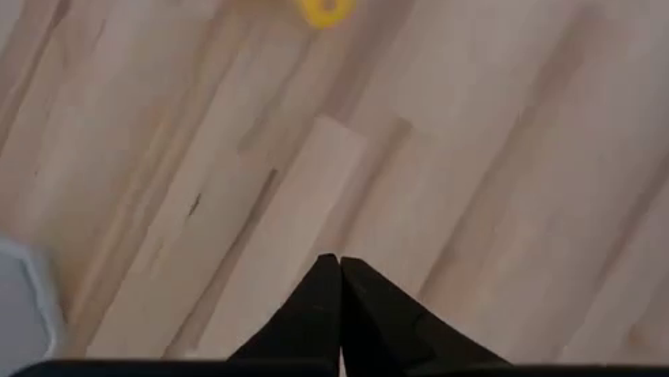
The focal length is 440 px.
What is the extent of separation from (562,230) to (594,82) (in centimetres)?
11.7

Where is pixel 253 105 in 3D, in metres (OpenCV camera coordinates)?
(-0.058, -0.059, 0.313)

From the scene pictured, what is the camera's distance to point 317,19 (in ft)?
0.86

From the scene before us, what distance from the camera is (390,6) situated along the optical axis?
319 mm

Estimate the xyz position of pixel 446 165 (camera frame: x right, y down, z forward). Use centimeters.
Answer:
(8.4, -1.7, 34.2)

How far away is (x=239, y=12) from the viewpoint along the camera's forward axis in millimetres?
304

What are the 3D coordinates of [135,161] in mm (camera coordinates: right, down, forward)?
(-142, -19, 305)

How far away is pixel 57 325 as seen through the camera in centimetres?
29.8

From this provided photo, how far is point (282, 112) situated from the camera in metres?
0.32

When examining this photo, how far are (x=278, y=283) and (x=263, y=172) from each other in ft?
0.28

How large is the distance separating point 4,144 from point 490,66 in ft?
1.16

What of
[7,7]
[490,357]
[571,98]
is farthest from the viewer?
[571,98]

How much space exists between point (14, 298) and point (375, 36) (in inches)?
11.88

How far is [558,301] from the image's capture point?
0.37 m

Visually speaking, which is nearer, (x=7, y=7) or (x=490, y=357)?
(x=490, y=357)

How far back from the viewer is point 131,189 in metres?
0.31

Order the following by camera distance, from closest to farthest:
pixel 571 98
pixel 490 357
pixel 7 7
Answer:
pixel 490 357, pixel 7 7, pixel 571 98

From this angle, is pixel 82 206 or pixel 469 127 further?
pixel 469 127

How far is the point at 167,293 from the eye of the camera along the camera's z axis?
12.64 inches

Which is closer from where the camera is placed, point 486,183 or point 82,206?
point 82,206

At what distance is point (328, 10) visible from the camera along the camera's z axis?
0.858ft

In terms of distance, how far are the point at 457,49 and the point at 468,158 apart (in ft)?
0.26

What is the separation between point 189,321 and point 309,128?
6.78 inches
